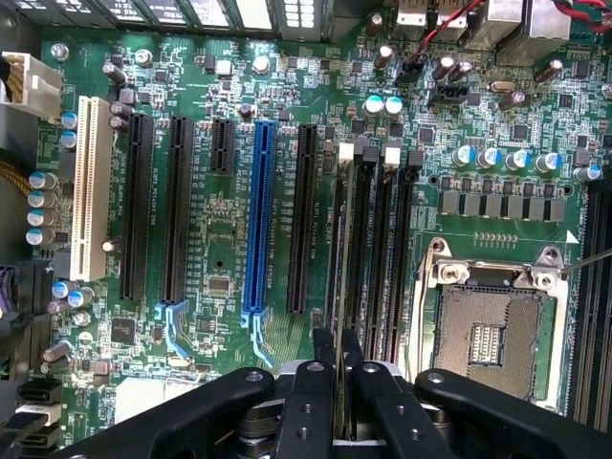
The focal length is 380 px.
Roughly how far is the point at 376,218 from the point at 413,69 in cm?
6.9

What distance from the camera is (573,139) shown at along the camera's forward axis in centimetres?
18.3

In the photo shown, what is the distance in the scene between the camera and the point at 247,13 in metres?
0.17

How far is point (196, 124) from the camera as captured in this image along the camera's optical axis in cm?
18.6

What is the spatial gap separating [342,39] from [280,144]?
2.35 inches

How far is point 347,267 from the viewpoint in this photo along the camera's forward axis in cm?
18.5

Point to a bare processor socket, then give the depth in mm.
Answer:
[488,335], 185 mm

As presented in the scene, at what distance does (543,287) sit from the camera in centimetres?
18.0

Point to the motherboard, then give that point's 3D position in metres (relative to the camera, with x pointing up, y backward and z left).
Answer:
[215, 219], at (0.007, -0.188, 0.045)

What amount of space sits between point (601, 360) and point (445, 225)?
102mm

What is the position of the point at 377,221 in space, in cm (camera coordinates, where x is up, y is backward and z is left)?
(0.6, -18.3, -3.5)

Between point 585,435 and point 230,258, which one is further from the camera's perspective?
point 230,258

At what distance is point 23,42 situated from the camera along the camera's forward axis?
0.592ft

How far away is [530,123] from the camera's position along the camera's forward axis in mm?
183

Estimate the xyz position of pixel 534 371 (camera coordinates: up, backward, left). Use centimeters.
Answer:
(-6.9, -18.6, -11.4)

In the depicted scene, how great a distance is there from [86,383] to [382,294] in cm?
15.7

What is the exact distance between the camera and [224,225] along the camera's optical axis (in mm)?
188

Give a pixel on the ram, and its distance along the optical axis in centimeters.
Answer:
[338, 288], 18.5 centimeters

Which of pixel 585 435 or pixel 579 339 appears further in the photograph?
pixel 579 339
